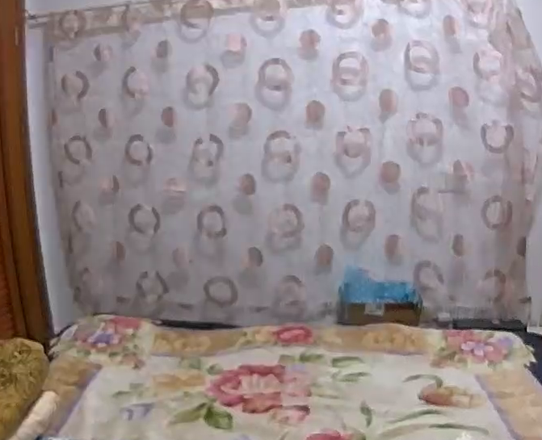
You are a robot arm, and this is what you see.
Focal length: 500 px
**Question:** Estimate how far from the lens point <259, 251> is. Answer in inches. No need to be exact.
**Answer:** Around 86 inches.

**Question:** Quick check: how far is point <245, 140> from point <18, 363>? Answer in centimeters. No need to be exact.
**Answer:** Around 174 centimeters.

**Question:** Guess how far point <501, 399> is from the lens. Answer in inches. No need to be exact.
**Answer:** Around 41 inches.

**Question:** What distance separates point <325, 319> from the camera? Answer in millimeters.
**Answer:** Around 2171 millimeters.

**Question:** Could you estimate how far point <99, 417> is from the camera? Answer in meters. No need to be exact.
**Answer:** Around 1.01 meters.

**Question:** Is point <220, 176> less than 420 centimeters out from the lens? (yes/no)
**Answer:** Yes.

